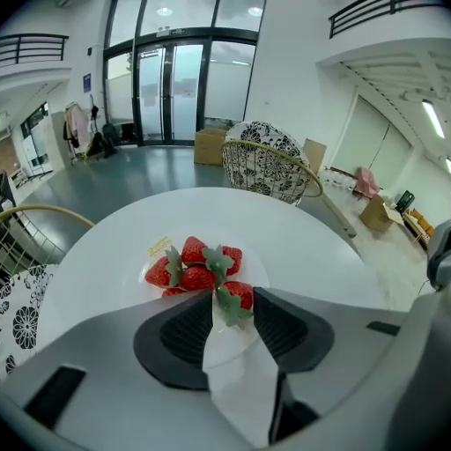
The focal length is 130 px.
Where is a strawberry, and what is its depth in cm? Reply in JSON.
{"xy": [197, 277], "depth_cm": 11.9}
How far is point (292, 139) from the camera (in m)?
0.34
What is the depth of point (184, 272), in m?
0.11
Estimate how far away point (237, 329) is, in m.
0.10
